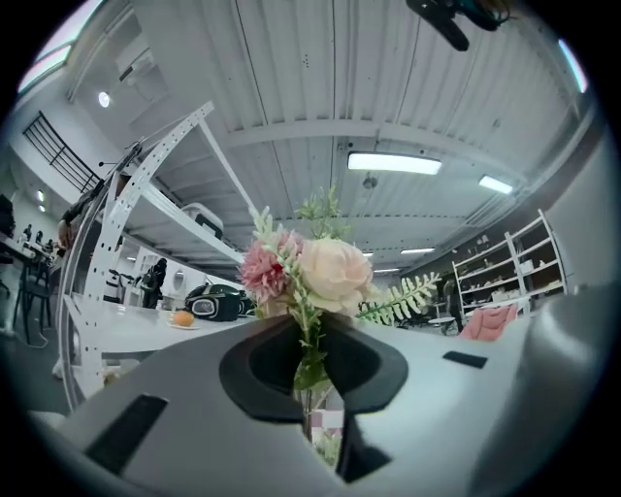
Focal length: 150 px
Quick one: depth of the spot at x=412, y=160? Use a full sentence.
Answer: The estimated depth of the spot at x=412, y=160 from the camera is 129.5cm.
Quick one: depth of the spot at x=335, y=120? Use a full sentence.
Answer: The estimated depth of the spot at x=335, y=120 from the camera is 126.2cm.
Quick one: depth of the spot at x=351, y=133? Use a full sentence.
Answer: The estimated depth of the spot at x=351, y=133 from the camera is 126.0cm.
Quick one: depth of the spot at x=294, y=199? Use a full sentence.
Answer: The estimated depth of the spot at x=294, y=199 from the camera is 253.3cm.
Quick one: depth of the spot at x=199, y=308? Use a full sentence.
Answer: The estimated depth of the spot at x=199, y=308 from the camera is 76.1cm.
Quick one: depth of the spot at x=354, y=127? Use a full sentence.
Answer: The estimated depth of the spot at x=354, y=127 from the camera is 125.2cm.
